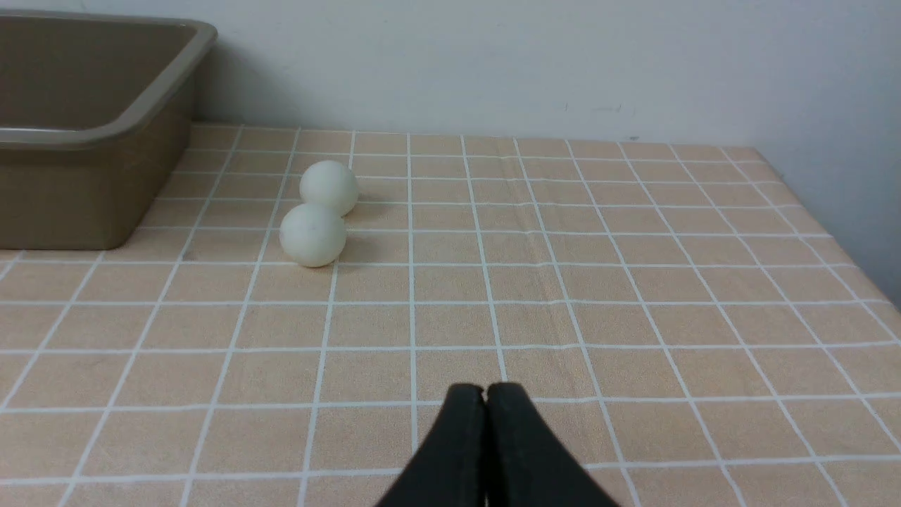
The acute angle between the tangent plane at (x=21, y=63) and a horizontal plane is 86°.
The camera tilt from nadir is 55°.
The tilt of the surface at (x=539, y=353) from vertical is 90°.
